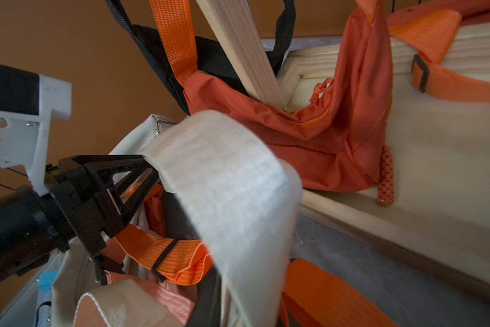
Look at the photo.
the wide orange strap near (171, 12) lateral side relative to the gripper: left
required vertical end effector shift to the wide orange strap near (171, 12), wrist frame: up by 0.131 metres
